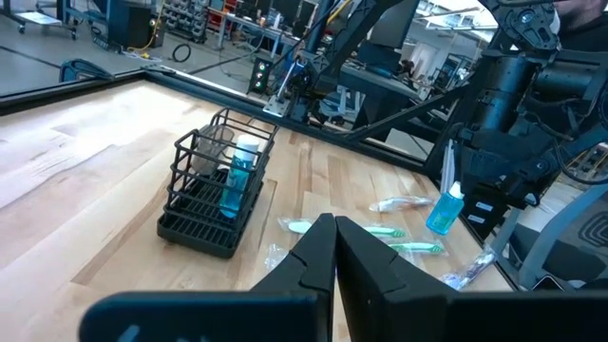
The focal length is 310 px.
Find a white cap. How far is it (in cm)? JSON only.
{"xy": [248, 142], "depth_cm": 33.8}
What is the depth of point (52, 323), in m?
0.229
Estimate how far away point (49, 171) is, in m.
0.353
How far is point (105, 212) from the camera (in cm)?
33.0
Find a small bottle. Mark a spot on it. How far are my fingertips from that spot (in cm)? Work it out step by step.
Where the fingertips would meet: pixel (335, 227), depth ~ 11.0 cm
Small bottle: pixel (450, 203), depth ~ 49.8 cm
Forward = object depth - fingertip depth = 49.8 - 11.0 = 38.8 cm
Right of the fingertips ~ 22.4 cm
Down from the fingertips ~ 3.0 cm
Total distance = sqrt(forward**2 + right**2 + down**2) = sqrt(38.8**2 + 22.4**2 + 3.0**2) = 44.9 cm
